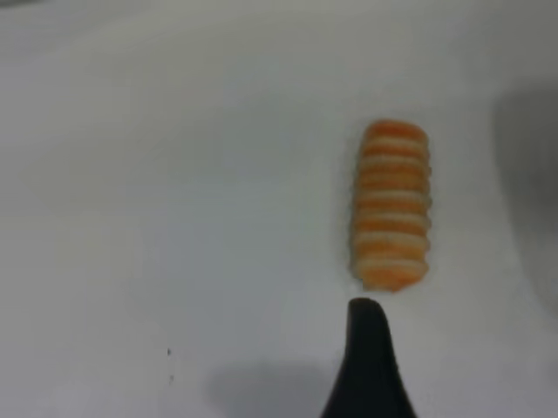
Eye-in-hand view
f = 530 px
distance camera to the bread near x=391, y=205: 437mm
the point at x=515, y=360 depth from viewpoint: 433mm
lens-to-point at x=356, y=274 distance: 441mm
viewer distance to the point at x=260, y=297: 457mm
